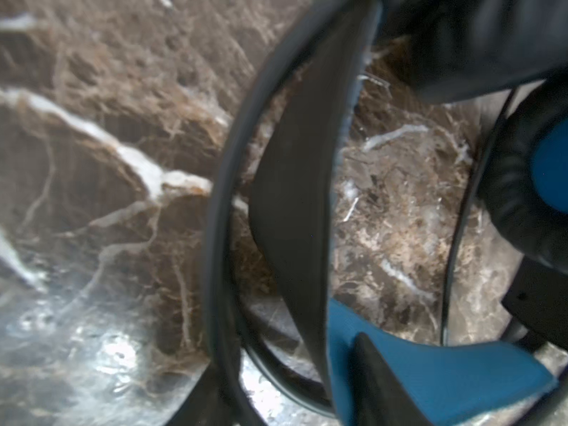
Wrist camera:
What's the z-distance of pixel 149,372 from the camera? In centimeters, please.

9.2 centimeters

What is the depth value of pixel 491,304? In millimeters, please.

151 millimeters

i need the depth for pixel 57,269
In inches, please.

3.2 inches

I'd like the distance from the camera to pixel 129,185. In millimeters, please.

84 millimeters

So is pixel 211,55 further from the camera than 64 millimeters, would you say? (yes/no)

Yes

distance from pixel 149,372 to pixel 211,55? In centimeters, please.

11.2 centimeters

